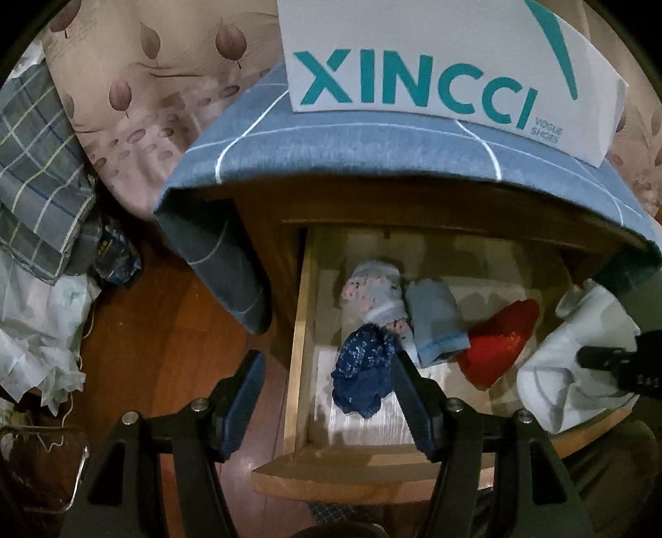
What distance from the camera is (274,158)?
0.100 metres

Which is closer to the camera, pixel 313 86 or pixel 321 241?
pixel 313 86

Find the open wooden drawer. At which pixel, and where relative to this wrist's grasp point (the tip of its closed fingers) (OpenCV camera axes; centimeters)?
(299, 331), offset (-2.5, 0.9, 9.8)

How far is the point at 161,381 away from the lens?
522 mm

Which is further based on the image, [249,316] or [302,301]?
[249,316]

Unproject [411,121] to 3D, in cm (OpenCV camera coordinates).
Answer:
(4.7, -8.9, 11.3)

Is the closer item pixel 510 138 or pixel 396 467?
pixel 510 138

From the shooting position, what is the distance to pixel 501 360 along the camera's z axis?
0.223 metres

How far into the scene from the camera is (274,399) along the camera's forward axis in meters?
0.502

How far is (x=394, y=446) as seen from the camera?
0.715ft

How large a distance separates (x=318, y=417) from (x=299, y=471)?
0.112 meters

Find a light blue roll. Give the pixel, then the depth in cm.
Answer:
(437, 323), 25.7 cm

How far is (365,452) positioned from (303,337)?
12.2 cm

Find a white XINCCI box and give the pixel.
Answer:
(447,62)

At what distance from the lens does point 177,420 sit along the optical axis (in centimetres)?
6.2

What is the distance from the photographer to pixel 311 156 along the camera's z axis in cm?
9.8

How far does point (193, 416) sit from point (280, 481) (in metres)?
0.092

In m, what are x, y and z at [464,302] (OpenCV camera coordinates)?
(0.180, 0.025, 0.298)

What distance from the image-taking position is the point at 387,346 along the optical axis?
0.246m

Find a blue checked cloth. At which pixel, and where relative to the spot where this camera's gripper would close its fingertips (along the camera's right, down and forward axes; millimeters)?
(331, 153), offset (2, -90, -34)

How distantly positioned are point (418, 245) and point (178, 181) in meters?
0.316
